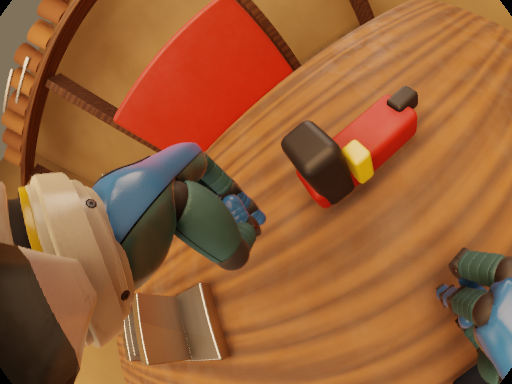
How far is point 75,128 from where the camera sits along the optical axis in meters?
1.28

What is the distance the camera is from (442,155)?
126 mm

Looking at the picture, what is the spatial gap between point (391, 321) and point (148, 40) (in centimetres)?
205.1

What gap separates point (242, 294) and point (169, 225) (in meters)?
0.19

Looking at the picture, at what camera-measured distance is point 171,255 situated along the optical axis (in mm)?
351

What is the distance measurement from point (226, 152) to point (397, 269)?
1.098 feet

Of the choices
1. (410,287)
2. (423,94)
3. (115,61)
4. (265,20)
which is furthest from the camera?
(115,61)

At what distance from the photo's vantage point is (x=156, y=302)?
8.67 inches

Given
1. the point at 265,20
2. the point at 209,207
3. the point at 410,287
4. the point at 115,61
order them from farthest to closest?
the point at 115,61 > the point at 265,20 > the point at 410,287 > the point at 209,207

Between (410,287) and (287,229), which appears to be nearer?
(410,287)

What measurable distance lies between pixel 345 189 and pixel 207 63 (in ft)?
2.67

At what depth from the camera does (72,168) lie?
1544mm

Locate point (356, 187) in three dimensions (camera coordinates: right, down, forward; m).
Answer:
(0.109, -0.005, 0.183)

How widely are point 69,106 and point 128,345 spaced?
7.382 ft

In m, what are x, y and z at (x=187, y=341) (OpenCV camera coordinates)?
(-0.105, 0.230, 0.210)

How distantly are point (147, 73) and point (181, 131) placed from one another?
13.83 inches

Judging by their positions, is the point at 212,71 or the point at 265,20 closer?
the point at 212,71

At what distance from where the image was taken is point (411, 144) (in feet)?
0.50

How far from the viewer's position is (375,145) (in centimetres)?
14.8

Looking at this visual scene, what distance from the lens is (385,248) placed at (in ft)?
0.47

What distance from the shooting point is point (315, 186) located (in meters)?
0.15

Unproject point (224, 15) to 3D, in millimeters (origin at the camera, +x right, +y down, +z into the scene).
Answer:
(-131, -735, 525)

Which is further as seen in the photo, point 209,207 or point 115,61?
point 115,61
